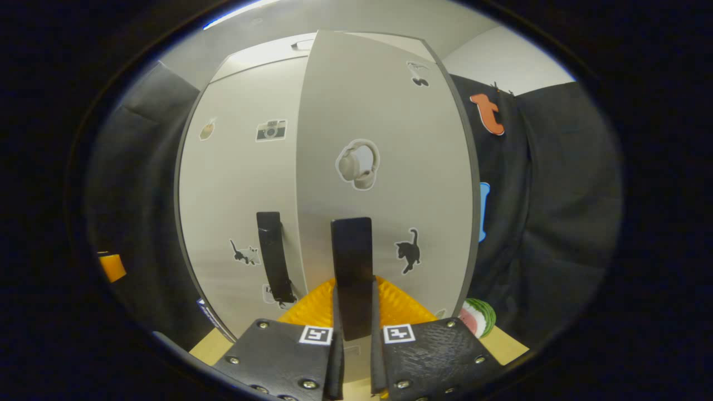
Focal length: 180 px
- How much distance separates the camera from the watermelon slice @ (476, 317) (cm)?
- Around 36.8 centimetres.
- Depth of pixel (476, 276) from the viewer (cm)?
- Pixel (476, 276) sits about 61.0 centimetres away.
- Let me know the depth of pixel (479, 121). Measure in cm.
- 56.4 centimetres from the camera.
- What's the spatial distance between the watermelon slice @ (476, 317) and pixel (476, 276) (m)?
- Roughly 0.287 metres.
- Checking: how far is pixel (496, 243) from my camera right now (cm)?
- Roughly 59.3 centimetres from the viewpoint.
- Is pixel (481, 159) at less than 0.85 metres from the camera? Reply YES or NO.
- YES.
